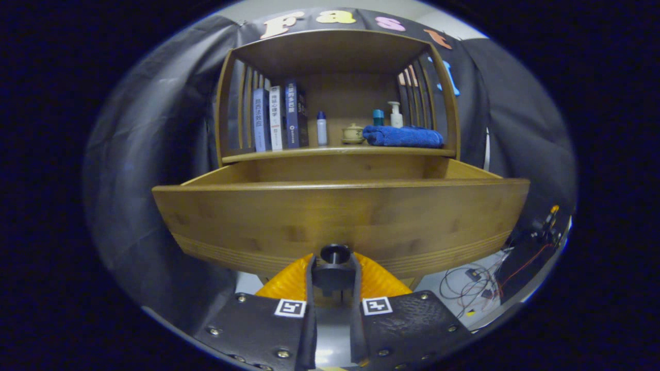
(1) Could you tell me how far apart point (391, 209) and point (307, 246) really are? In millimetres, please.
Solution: 89 mm
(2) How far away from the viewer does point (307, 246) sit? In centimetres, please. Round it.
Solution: 16 cm
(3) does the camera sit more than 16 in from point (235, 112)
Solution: Yes
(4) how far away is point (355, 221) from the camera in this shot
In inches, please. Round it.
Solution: 6 in
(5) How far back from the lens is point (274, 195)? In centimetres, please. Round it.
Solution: 14 cm
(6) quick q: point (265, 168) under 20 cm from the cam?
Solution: No
